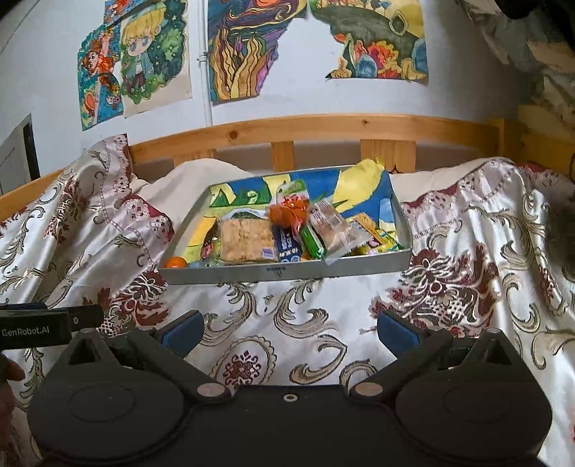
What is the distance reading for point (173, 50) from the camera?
524 mm

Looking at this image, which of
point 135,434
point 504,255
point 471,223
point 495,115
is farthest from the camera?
point 495,115

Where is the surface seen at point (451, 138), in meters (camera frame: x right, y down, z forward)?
(0.337, -0.229, 0.455)

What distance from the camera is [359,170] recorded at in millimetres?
480

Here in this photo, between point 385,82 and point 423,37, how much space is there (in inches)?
6.43

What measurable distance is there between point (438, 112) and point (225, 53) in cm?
52.8

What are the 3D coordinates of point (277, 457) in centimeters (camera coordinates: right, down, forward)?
(-0.2, 3.7, 3.7)

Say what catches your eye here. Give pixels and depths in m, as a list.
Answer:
- grey tray (288, 271): 0.327 m
- orange ball (177, 263): 0.376 m
- green packet (312, 243): 0.329 m
- brown crispy bar (246, 239): 0.365 m
- blue packet (288, 246): 0.373 m
- wooden bed rail (323, 126): 0.508 m

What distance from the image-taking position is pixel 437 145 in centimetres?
47.8

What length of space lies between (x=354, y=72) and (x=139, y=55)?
0.607m

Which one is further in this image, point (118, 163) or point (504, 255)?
point (118, 163)

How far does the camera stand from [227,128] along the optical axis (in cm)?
54.8

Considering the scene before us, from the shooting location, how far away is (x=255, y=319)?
286 millimetres

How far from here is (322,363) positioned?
199 millimetres

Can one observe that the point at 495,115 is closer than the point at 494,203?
No

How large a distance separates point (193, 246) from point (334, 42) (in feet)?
1.747

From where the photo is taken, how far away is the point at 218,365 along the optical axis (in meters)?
0.234

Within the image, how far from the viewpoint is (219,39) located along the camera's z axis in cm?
50.1
